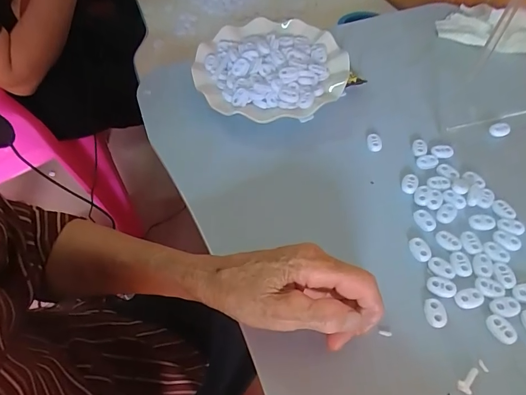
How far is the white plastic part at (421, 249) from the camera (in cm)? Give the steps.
Endpoints: (412, 238), (427, 261)
Actual size ≈ 2.3 cm
Size in pixels = sqrt((427 - 412)^2 + (261 - 238)^2) = 27 px
Focal length ≈ 380 px
Depth = focal length * actual size / size in pixels = 380 * 2.3 / 27 = 32.4 cm
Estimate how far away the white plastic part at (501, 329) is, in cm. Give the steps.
Endpoints: (488, 316), (514, 342)
Actual size ≈ 2.8 cm
Size in pixels = sqrt((514 - 488)^2 + (342 - 316)^2) = 37 px
Depth = focal length * actual size / size in pixels = 380 * 2.8 / 37 = 28.8 cm
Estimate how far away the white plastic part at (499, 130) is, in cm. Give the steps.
Endpoints: (488, 129), (510, 129)
Actual size ≈ 2.3 cm
Size in pixels = 510 - 488 = 22 px
Depth = focal length * actual size / size in pixels = 380 * 2.3 / 22 = 39.7 cm
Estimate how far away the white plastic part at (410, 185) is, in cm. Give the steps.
Endpoints: (409, 173), (409, 194)
Actual size ≈ 2.0 cm
Size in pixels = 194 - 173 = 21 px
Depth = focal length * actual size / size in pixels = 380 * 2.0 / 21 = 36.2 cm
